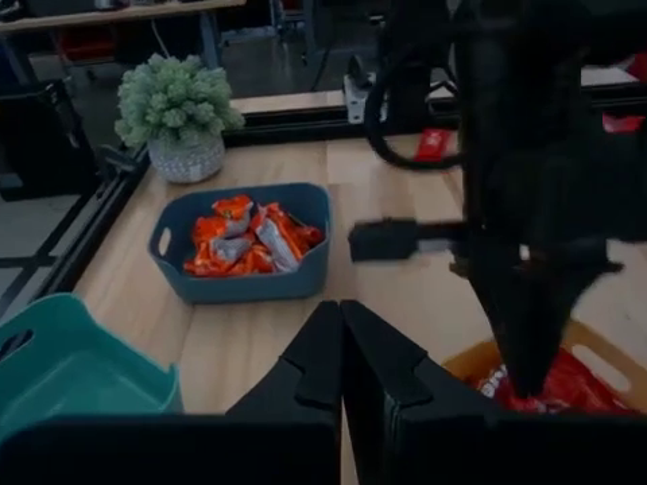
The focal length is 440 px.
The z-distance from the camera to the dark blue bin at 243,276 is 35 centimeters.
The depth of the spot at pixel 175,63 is 50 centimeters.
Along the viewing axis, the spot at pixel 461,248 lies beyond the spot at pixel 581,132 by 5 centimeters.
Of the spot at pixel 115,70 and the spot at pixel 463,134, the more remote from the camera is the spot at pixel 115,70.
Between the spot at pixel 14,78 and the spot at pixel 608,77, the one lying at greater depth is the spot at pixel 14,78.
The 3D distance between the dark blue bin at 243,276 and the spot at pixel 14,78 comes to 302 centimeters.
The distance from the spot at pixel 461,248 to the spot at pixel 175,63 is 42 centimeters.
